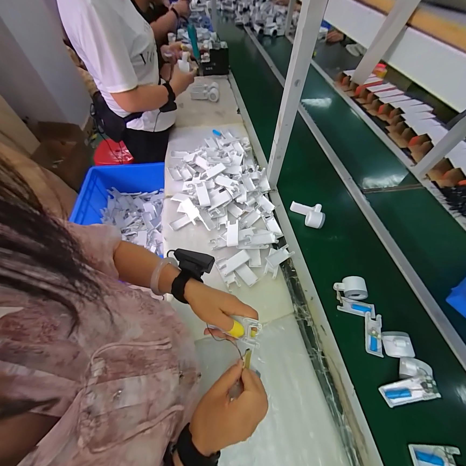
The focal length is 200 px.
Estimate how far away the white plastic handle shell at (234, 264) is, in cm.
63.3
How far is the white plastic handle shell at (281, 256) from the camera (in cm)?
64.5
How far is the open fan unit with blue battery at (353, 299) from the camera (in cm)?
58.2
